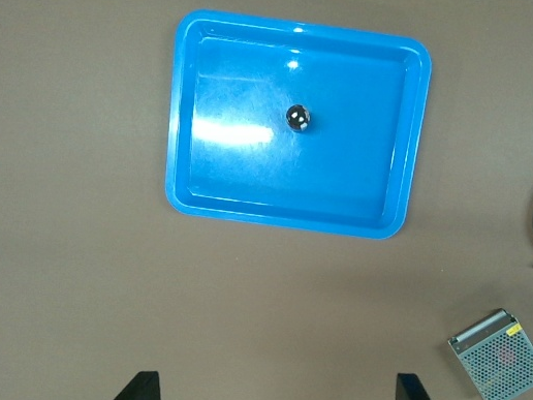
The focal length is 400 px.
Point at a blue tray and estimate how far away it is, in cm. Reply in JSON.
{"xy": [335, 176], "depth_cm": 57.2}
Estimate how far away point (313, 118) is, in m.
0.56
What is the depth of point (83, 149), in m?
0.56
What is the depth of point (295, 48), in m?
0.54
